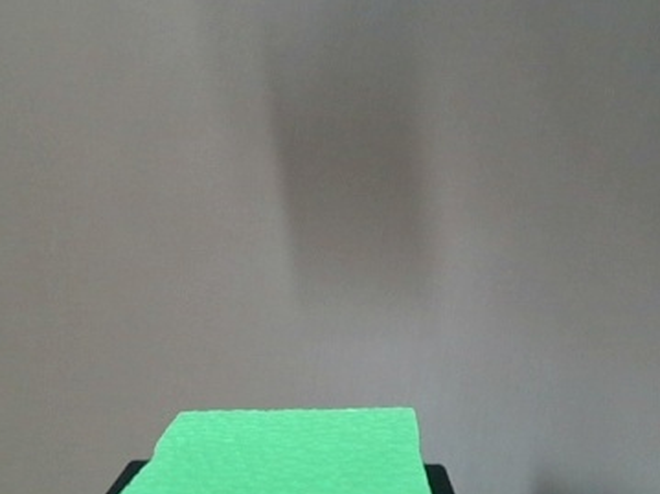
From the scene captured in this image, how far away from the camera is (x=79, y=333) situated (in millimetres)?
364

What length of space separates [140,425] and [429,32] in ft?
0.79

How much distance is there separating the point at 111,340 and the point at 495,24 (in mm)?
241

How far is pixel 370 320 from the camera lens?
0.34 meters

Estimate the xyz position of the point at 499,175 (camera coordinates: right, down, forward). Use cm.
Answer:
(7.7, -3.3, 32.7)

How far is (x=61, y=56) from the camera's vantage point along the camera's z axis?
1.129ft

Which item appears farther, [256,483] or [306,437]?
[306,437]

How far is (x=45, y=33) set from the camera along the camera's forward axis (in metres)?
0.34

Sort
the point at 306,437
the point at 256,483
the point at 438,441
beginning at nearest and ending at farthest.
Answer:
the point at 256,483, the point at 306,437, the point at 438,441

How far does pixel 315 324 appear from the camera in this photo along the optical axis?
1.141ft

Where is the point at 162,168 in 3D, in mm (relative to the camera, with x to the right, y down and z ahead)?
(-81, -38, 346)

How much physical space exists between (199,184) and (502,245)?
14.7cm

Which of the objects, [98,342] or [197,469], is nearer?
[197,469]

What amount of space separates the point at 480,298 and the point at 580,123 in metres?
0.09

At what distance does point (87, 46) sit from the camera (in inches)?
13.46

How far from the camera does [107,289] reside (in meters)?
0.36

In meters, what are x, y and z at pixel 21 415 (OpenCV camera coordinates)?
(-0.164, 0.090, 0.375)

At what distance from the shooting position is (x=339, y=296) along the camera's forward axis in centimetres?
34.4

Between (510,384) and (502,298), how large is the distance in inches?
1.68

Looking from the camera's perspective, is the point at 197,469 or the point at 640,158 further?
the point at 640,158

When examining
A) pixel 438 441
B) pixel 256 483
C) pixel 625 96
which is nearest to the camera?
pixel 256 483

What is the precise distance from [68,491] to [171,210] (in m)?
0.16

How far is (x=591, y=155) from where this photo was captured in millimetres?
320
